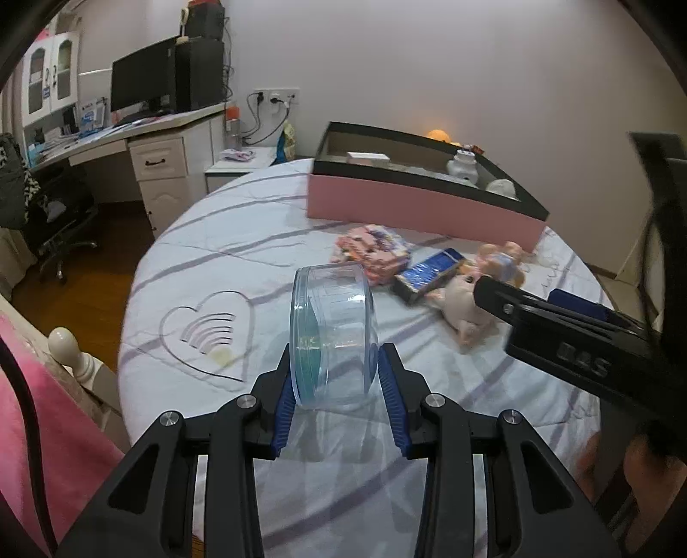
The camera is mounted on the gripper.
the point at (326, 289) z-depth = 10.9 cm
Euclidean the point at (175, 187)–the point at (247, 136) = 53.3 cm
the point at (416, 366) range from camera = 13.8 cm
